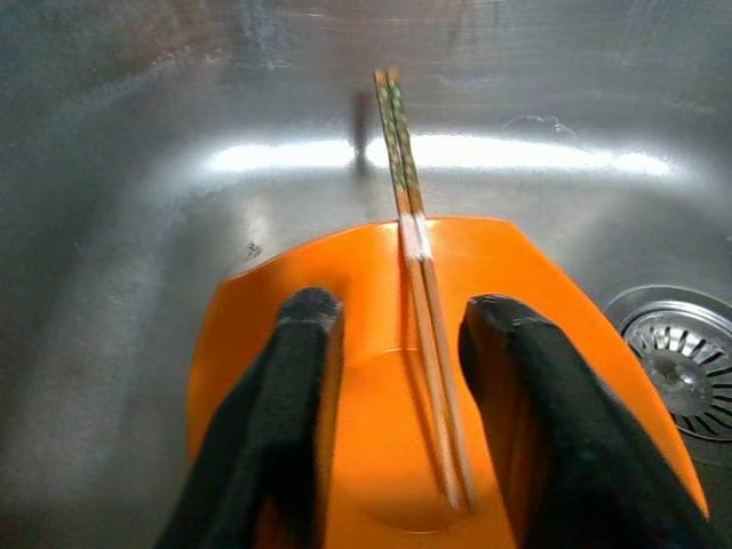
Input: Find the depth of the smaller orange dish at pixel 343,276. Answer in a sentence.
Output: Along the camera's viewing axis, the smaller orange dish at pixel 343,276 is 0.233 metres out.
Input: Find the depth of the spot at 477,270. Answer in a sentence.
Output: Along the camera's viewing axis, the spot at 477,270 is 0.231 metres out.
Input: Find the depth of the spot at 365,182. Answer in a sentence.
Output: Along the camera's viewing axis, the spot at 365,182 is 0.319 metres out.
Input: Find the depth of the spot at 445,251. Answer in a sentence.
Output: Along the camera's viewing axis, the spot at 445,251 is 0.231 metres out.
Input: Find the depth of the drain at pixel 682,356. Answer in a sentence.
Output: Along the camera's viewing axis, the drain at pixel 682,356 is 0.275 metres out.
